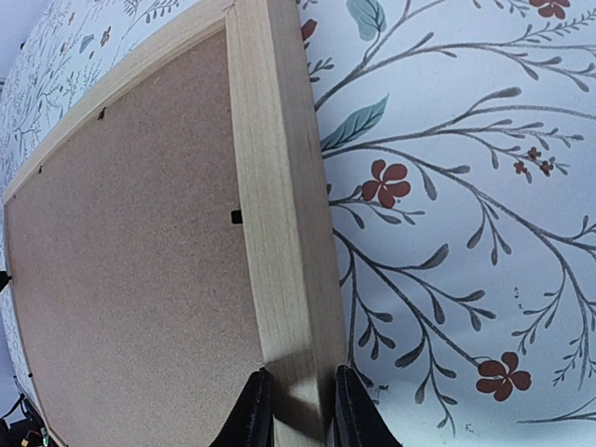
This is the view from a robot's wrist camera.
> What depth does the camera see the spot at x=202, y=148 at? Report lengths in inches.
around 5.0 in
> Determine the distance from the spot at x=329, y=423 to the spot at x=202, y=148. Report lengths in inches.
around 4.5 in
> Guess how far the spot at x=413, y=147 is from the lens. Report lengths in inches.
around 3.7 in
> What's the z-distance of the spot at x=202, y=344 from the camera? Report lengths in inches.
around 5.2 in
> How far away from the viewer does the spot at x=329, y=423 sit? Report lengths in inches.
around 3.4 in
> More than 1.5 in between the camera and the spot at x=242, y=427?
yep
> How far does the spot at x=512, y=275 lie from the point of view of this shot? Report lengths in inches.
around 3.2 in
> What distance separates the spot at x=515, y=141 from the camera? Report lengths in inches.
around 3.1 in
